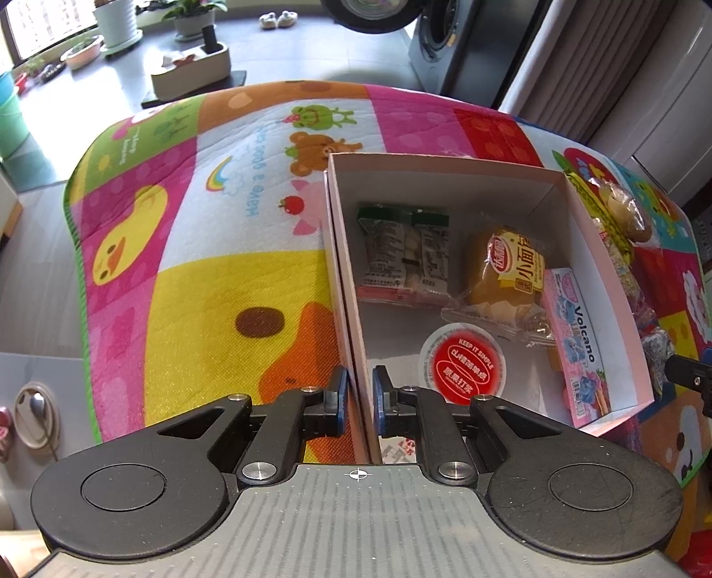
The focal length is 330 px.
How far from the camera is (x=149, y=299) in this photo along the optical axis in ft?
0.62

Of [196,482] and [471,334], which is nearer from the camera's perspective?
[196,482]

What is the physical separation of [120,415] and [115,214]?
17.5cm

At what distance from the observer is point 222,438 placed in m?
0.07

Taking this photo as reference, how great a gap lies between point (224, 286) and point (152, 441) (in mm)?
143

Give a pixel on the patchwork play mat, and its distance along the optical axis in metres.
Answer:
(200, 275), 0.197 metres

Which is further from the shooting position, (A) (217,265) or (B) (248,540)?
(A) (217,265)

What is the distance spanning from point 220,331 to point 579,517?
0.619 feet

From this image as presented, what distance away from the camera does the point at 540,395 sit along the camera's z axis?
7.49 inches

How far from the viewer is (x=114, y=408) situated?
6.04 inches

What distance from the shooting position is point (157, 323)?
0.18 meters

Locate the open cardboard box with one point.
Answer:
(445, 178)

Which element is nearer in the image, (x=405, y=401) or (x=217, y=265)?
(x=405, y=401)

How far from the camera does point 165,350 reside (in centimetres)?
17.3

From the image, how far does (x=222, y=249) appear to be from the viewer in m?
0.21

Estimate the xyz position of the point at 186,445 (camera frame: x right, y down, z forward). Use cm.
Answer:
(-4.1, 3.5, 6.5)

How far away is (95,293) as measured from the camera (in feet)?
0.62

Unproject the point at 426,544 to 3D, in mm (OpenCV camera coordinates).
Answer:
(11, 40, 42)

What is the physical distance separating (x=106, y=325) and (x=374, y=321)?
0.610 ft
